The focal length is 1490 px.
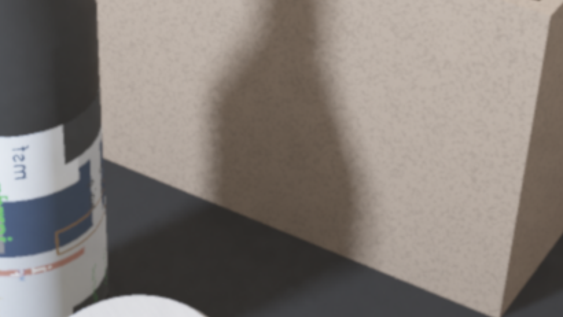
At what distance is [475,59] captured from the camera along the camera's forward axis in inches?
25.78

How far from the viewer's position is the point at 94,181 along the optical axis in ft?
2.02

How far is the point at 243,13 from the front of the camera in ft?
2.34

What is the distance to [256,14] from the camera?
70.8 centimetres

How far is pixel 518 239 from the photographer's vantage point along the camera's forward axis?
704mm

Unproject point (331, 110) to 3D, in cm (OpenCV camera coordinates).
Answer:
(2.4, -2.3, 71.3)

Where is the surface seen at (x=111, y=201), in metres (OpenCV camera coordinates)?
(-0.090, 0.022, 0.787)

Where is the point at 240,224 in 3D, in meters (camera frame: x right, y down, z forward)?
(-0.021, 0.034, 0.775)

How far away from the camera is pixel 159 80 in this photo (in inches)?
30.10

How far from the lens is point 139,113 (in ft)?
2.58

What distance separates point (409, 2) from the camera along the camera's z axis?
2.158 feet

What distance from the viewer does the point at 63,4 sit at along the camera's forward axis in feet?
1.84
